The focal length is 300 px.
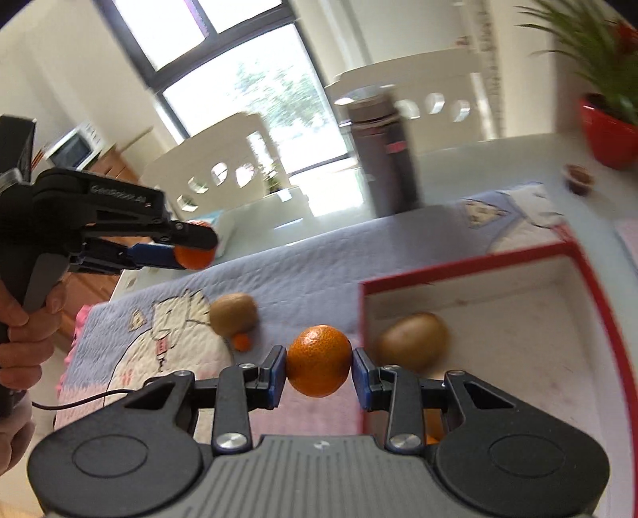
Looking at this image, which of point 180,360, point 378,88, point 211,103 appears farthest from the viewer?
point 211,103

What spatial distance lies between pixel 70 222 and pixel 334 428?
0.266 meters

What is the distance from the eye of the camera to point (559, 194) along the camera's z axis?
338 millimetres

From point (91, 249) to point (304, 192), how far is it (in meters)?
0.445

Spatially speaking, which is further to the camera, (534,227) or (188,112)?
(188,112)

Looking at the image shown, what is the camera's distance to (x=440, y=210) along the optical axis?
0.358 meters

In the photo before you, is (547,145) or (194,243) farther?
(547,145)

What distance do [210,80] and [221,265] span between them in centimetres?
162.6

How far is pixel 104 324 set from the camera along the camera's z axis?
507 mm

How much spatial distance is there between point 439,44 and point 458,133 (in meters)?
0.454

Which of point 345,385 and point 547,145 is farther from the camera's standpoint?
point 547,145

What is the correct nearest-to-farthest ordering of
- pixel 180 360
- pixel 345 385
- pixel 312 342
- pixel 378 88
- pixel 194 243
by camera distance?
pixel 312 342
pixel 194 243
pixel 345 385
pixel 378 88
pixel 180 360

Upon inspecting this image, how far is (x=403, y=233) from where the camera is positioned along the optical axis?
1.187ft

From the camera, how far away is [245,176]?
0.659 m

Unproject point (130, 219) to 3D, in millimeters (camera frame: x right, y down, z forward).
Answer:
(-101, -34, 134)

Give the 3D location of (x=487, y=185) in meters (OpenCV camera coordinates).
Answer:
(0.268, -0.157, 0.404)

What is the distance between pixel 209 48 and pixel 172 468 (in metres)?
1.913

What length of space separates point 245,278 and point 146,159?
70.14 inches

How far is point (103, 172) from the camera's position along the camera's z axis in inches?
52.73

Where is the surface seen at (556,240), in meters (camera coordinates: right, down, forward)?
(0.278, -0.051, 0.267)

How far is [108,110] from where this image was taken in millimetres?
1334

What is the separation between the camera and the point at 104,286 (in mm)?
1285

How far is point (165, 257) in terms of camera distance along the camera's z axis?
215 mm
